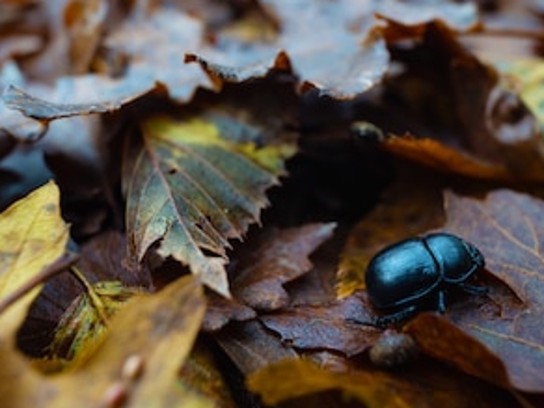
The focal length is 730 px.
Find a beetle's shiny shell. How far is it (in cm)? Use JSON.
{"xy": [420, 271], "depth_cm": 10.6}
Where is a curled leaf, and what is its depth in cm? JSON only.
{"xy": [202, 185], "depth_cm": 11.0}
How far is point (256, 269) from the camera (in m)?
0.11
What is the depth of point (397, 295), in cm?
10.4
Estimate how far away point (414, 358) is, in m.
0.09
